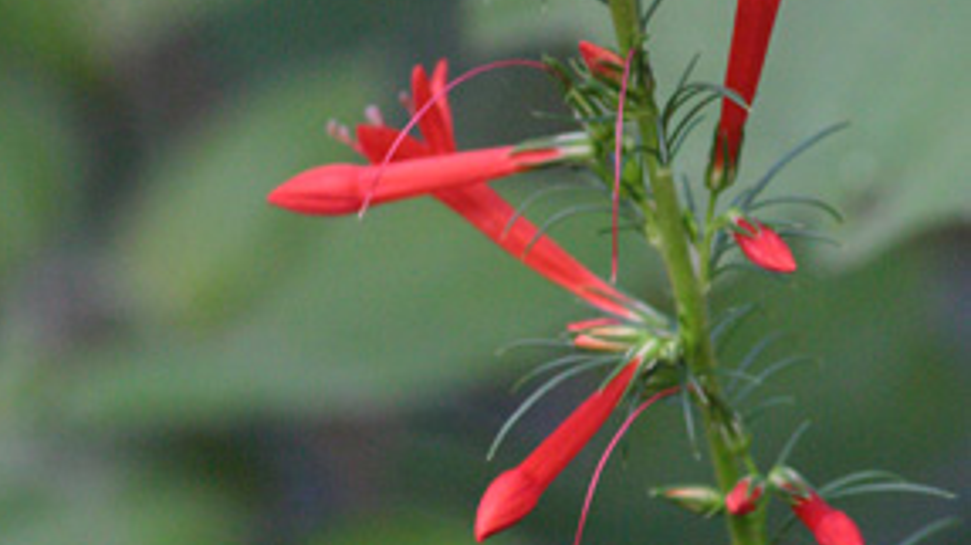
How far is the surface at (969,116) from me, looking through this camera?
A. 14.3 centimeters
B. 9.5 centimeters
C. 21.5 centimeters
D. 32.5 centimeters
D

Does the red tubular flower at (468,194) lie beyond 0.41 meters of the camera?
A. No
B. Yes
A

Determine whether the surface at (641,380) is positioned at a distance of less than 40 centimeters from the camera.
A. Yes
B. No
A

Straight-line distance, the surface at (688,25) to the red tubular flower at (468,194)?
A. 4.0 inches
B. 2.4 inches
A

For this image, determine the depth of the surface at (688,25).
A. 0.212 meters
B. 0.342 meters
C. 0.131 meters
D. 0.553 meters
B

